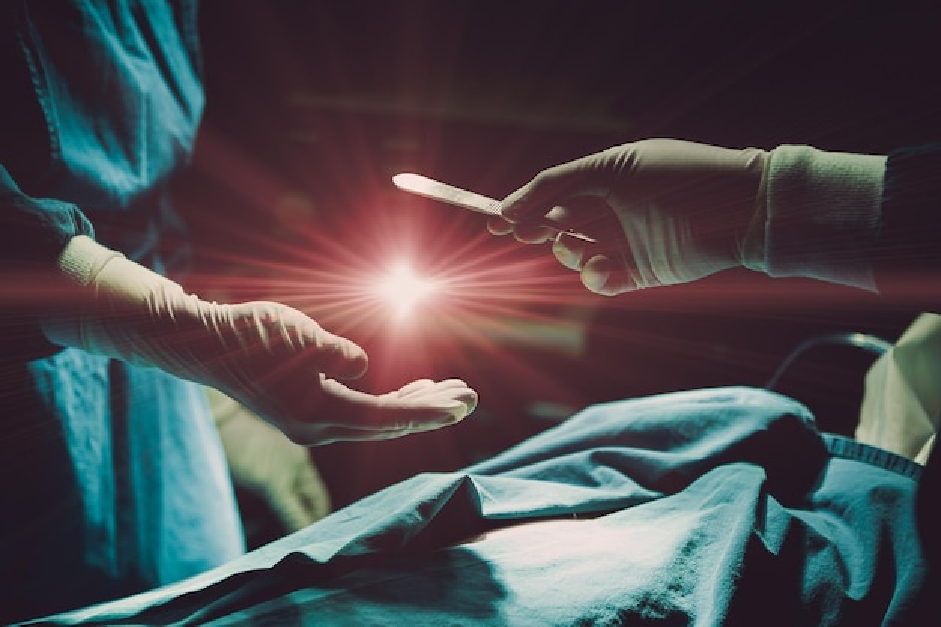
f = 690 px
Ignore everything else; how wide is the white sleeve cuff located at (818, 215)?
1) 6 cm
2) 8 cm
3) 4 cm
2
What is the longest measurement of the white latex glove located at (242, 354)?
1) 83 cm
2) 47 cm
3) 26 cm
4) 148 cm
3
